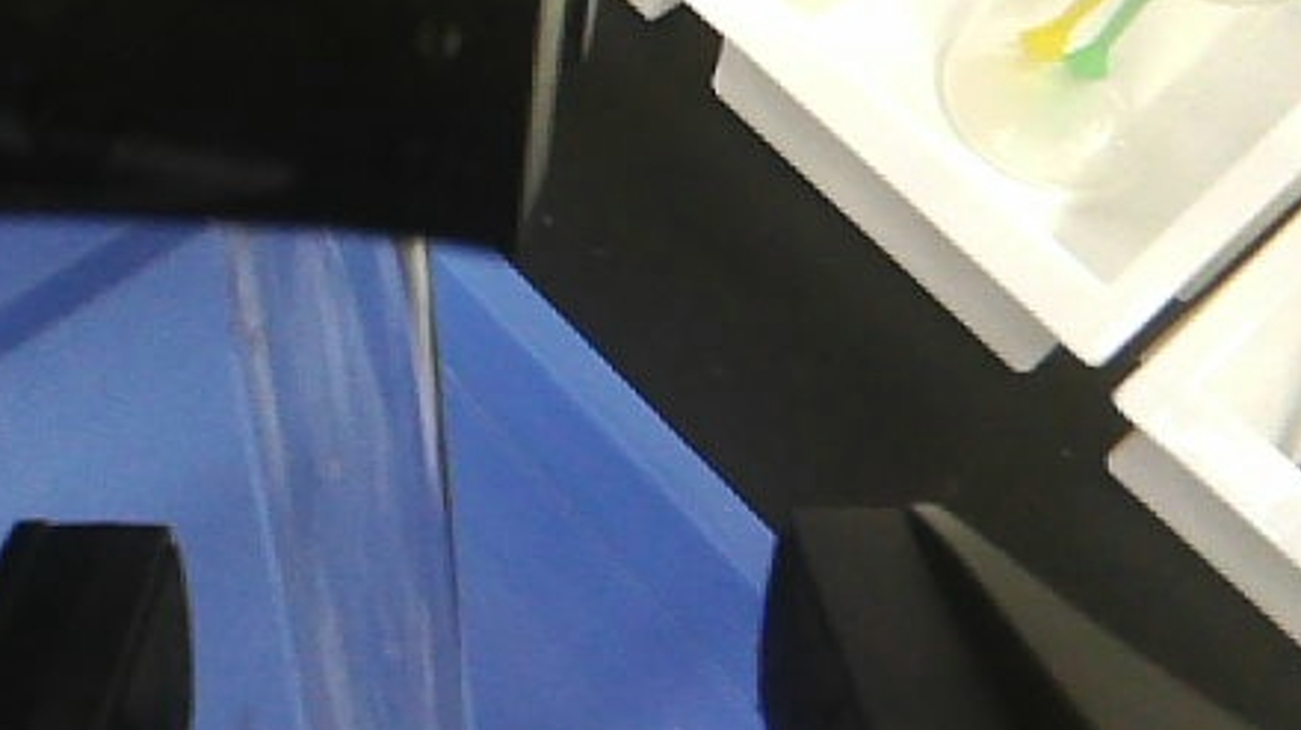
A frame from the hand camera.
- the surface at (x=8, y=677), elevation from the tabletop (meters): 0.27
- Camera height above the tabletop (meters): 0.37
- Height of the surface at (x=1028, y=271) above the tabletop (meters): 0.07
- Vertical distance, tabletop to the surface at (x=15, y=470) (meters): 0.00
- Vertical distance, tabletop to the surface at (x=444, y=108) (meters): 0.29
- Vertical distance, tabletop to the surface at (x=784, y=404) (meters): 0.00
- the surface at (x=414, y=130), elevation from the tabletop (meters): 0.29
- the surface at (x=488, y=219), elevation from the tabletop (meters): 0.28
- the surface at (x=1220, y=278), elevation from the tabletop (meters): 0.08
